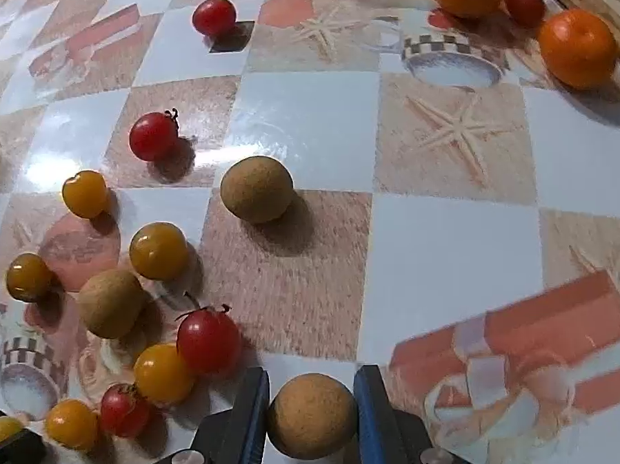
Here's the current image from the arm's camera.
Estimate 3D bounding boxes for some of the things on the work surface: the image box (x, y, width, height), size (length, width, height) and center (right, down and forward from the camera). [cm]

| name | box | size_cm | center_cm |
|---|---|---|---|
| red cherry tomato | [100, 383, 51, 55] | [1.9, 1.7, 1.5] | [-6.6, 6.5, 13.6] |
| red cherry tomato | [129, 109, 50, 52] | [2.0, 2.0, 1.8] | [-6.7, -4.2, 17.8] |

